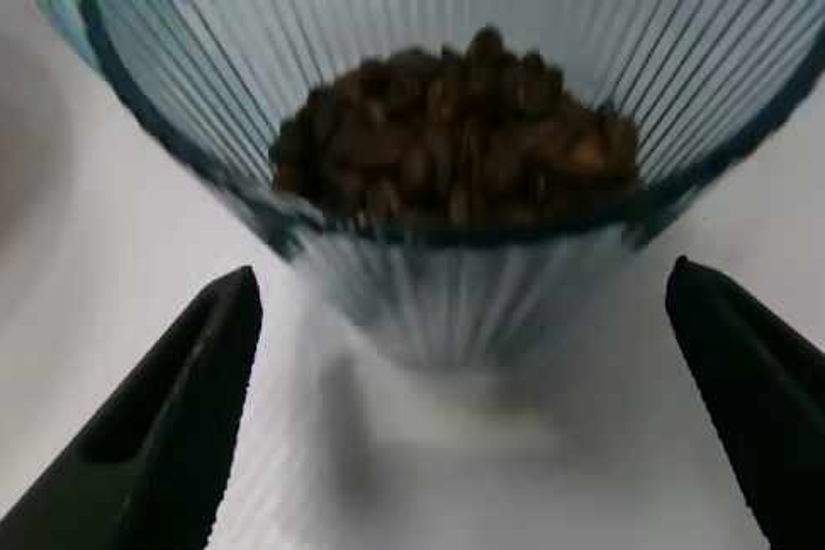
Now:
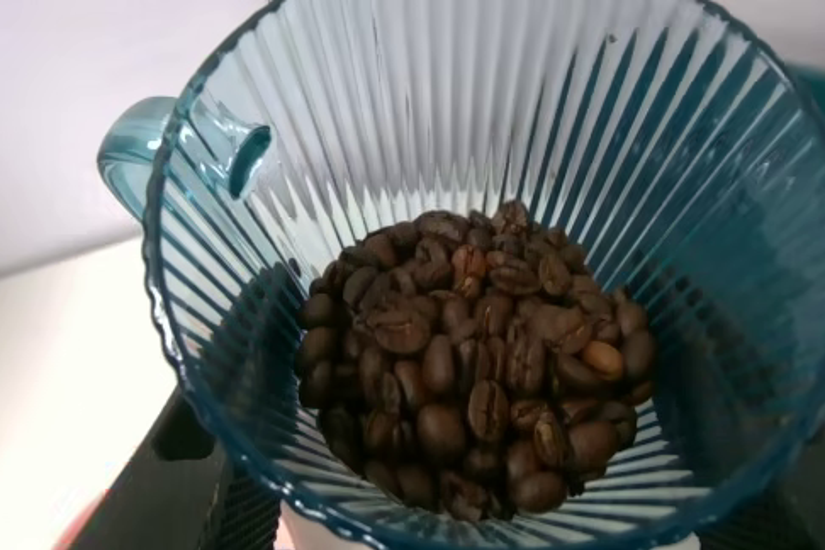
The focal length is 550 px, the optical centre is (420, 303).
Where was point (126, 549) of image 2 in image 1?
on the gripper
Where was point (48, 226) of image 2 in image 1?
out of view
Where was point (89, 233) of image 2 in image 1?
out of view
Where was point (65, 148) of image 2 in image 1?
out of view
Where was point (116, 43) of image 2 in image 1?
out of view
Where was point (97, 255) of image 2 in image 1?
out of view
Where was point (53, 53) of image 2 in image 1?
out of view
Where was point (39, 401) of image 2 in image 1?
out of view
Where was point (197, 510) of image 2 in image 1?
on the gripper
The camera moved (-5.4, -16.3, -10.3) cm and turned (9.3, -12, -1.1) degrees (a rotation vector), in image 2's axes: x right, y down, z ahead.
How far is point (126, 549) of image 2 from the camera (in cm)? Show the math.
Same point in image 1: it moves with the camera, so can't triangulate
Depth ≈ 6.7 cm
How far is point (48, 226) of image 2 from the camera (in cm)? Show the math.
Same point in image 1: out of view, so can't triangulate
Depth ≈ 45.2 cm
